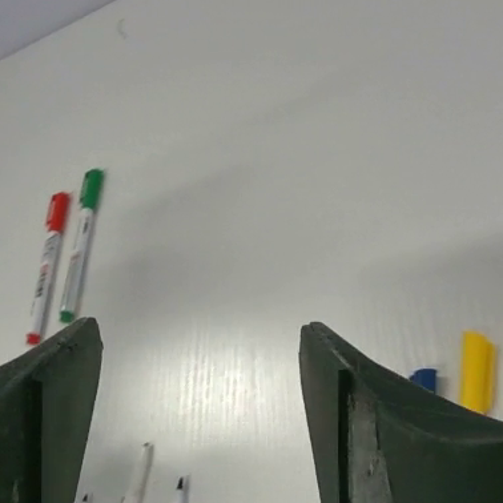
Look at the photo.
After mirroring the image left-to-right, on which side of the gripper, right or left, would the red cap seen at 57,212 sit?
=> Right
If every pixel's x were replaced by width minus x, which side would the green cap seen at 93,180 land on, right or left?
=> Right
